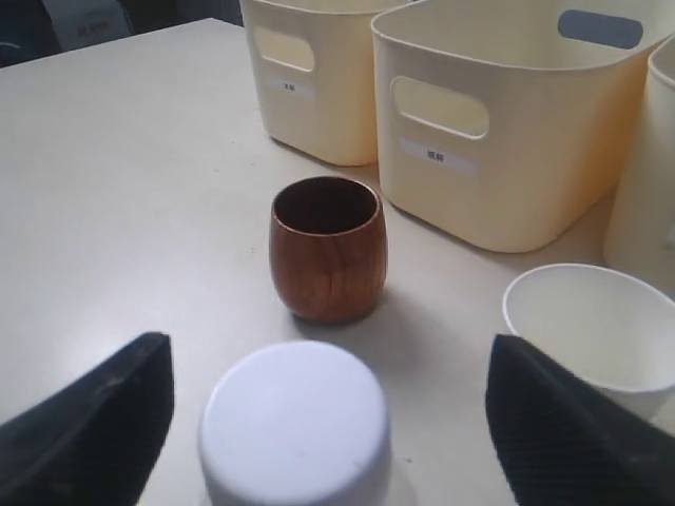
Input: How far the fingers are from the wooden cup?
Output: about 18.1 centimetres
